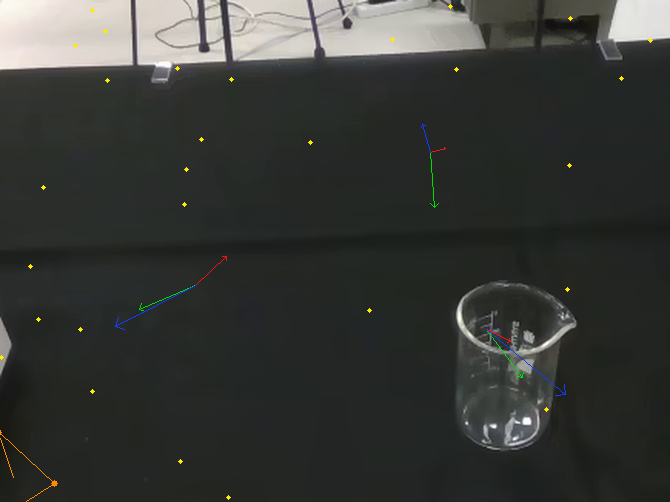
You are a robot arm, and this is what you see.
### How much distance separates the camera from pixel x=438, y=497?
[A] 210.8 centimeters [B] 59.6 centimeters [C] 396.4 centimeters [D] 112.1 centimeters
[B] 59.6 centimeters

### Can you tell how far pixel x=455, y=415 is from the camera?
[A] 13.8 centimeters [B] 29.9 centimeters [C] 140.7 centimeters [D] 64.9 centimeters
[D] 64.9 centimeters

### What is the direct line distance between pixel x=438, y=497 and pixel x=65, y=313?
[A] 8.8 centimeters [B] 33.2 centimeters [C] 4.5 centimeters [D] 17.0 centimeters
[B] 33.2 centimeters

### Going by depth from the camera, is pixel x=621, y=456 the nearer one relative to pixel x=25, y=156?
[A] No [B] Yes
[B] Yes

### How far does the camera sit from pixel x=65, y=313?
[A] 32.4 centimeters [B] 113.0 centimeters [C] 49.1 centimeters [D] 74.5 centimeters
[D] 74.5 centimeters

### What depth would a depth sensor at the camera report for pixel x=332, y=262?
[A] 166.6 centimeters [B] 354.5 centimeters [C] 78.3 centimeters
[C] 78.3 centimeters

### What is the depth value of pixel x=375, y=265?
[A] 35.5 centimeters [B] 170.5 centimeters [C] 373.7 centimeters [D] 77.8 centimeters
[D] 77.8 centimeters

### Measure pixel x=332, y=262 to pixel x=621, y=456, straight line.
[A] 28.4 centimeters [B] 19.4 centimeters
[A] 28.4 centimeters

